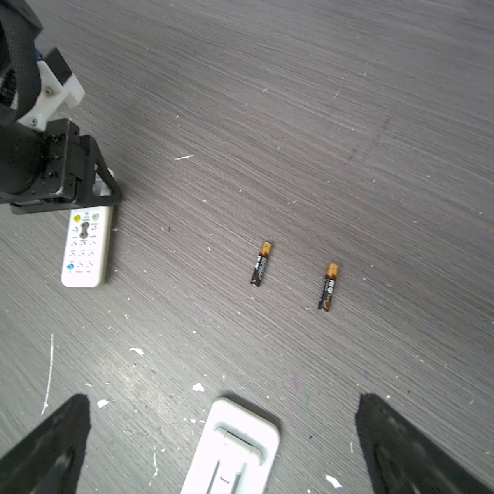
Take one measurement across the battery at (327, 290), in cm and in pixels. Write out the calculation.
Physical size ≈ 4.2 cm
Edges: (323, 309), (334, 264)
Size in the image = √((334 - 323)² + (309 - 264)²) = 46 px
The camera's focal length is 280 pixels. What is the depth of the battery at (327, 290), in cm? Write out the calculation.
Depth = focal length × physical size / size in the image = 280 × 4.2 / 46 = 25.6 cm
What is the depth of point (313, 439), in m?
0.244
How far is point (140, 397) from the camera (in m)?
0.283
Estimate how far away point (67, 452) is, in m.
0.080
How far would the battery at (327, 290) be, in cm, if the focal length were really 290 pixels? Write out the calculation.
Depth = focal length × physical size / size in the image = 290 × 4.2 / 46 = 26.5 cm
